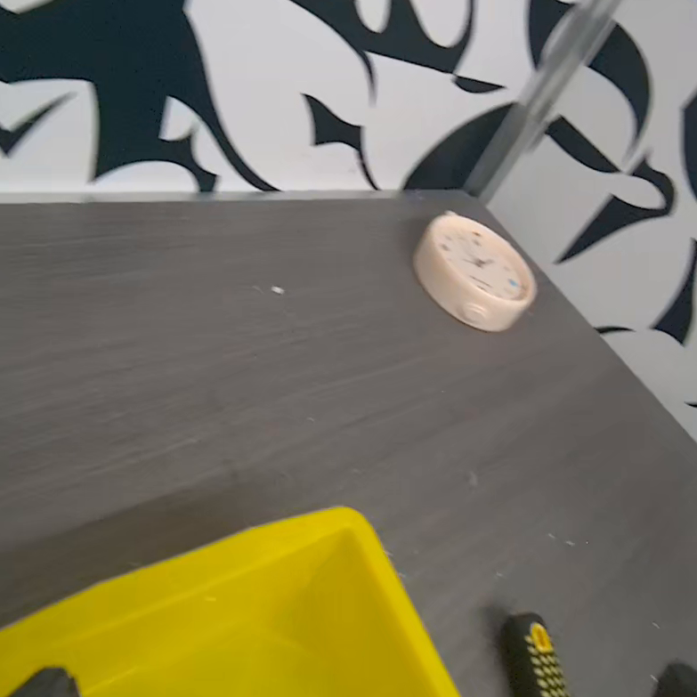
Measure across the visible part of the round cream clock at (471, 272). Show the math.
True size ≈ 12.5 cm
Endpoints: (423, 237), (524, 310)
Size in the image = √((524 − 423)² + (310 − 237)²) = 125 px
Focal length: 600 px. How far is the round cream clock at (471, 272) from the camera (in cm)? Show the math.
Depth = focal length × true size / size in the image = 600 × 12.5 / 125 = 60.0 cm
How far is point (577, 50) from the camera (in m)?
0.702
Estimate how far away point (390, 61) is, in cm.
60.2
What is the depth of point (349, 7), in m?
0.533
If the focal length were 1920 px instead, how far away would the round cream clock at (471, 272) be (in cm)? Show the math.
Depth = focal length × true size / size in the image = 1920 × 12.5 / 125 = 192.0 cm
